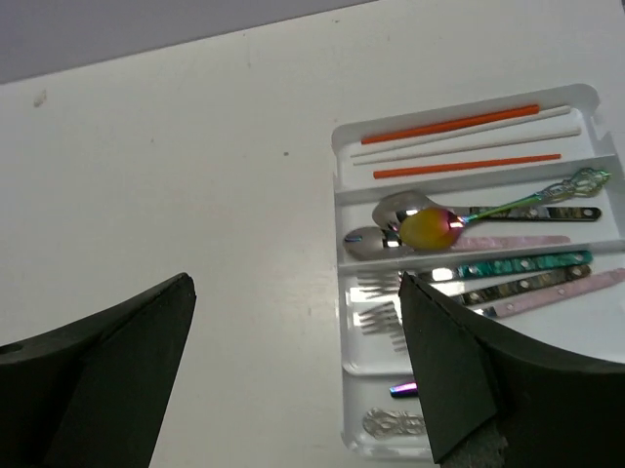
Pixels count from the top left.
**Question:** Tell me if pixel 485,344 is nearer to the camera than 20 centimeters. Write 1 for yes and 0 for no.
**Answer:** 1

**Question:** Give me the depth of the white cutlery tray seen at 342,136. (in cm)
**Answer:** 43.7 centimeters

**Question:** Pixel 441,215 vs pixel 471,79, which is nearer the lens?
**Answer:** pixel 441,215

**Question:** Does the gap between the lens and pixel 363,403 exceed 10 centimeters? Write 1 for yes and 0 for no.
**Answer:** 1

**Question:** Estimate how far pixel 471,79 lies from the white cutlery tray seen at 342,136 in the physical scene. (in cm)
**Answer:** 16.4 centimeters

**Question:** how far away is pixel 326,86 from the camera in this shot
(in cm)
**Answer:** 48.9 centimeters

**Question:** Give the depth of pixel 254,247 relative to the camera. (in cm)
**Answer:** 44.7 centimeters

